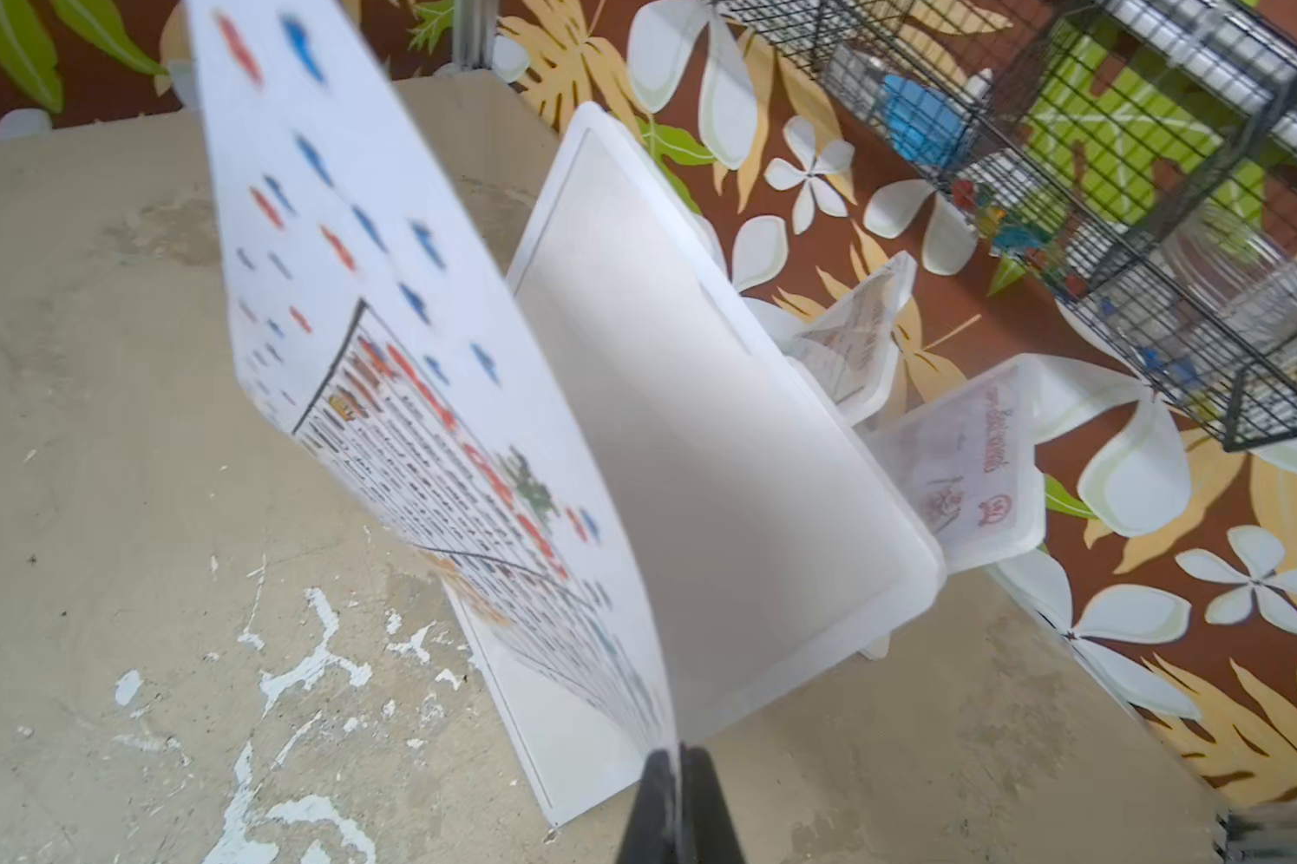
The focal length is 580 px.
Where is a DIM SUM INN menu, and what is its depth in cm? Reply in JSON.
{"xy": [512, 443], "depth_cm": 8.9}
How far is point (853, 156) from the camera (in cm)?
54.2
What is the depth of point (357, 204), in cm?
7.2
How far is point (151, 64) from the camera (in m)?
0.565
